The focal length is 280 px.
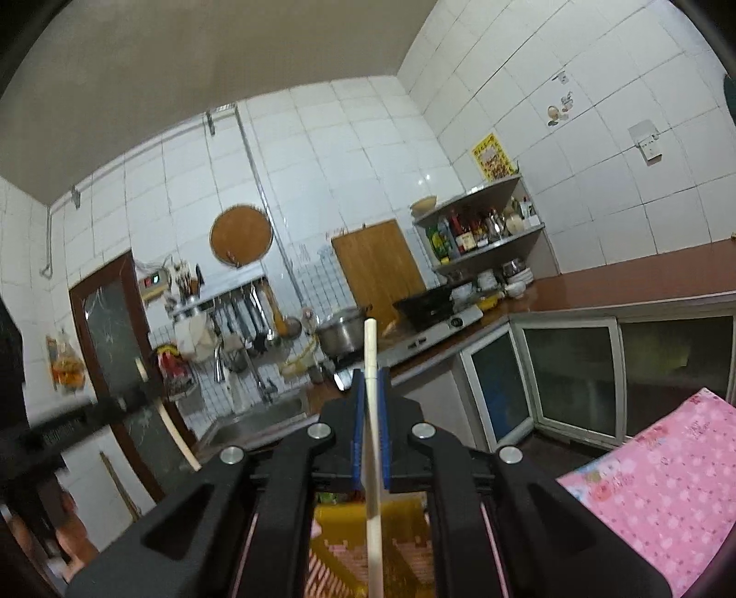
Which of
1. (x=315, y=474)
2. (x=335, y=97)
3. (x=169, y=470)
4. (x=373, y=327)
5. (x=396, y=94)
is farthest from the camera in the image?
(x=396, y=94)

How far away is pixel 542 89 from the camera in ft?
3.066

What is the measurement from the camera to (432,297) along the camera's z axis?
1.297 m

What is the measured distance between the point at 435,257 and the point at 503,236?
0.468 m

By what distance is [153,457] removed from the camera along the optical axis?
113.1 centimetres

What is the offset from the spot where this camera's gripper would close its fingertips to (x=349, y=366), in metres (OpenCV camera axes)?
(-0.077, 0.214, 0.965)

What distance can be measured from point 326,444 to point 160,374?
1.736 meters

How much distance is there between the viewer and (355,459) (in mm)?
68

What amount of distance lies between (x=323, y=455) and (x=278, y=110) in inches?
84.02

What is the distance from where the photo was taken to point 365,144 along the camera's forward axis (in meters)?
1.719

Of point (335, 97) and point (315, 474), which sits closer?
point (315, 474)

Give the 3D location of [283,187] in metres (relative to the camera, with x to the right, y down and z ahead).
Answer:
(-0.511, -0.688, 1.547)

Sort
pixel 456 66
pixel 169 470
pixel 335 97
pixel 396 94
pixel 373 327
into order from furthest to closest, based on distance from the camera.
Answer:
pixel 396 94, pixel 335 97, pixel 456 66, pixel 169 470, pixel 373 327

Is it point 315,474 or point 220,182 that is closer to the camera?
point 315,474

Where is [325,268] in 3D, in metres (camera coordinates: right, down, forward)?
(-0.240, -0.191, 1.575)

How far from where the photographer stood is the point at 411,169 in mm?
1789

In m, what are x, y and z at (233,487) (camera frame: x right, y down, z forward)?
(-0.031, 0.043, 0.050)

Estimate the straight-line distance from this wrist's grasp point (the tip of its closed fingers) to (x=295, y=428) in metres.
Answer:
0.892

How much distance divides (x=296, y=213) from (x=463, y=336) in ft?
3.705

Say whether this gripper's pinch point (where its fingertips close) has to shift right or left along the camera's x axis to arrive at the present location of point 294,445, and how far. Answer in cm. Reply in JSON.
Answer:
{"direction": "left", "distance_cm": 2.1}

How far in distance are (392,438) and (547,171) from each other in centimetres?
166.0

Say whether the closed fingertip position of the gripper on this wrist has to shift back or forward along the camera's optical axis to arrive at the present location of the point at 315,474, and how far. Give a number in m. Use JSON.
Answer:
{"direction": "back", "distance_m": 0.067}

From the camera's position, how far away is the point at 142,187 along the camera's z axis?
129.3 cm

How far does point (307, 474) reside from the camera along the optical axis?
0.058m

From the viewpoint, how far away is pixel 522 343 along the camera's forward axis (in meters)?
1.141

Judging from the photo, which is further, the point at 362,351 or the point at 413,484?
the point at 362,351

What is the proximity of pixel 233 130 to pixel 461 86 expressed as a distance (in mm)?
1540
